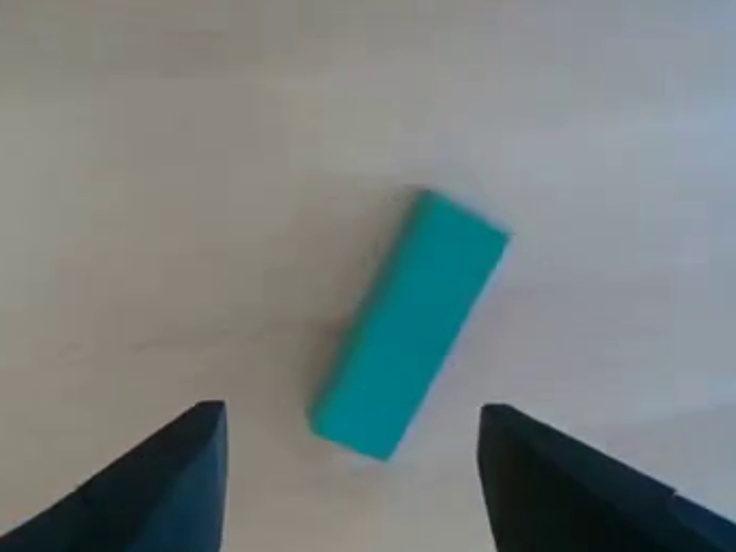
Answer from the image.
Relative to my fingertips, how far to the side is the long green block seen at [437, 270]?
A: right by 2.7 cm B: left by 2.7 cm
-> A: right by 2.7 cm
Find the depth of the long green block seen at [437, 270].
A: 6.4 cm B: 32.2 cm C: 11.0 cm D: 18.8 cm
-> D: 18.8 cm
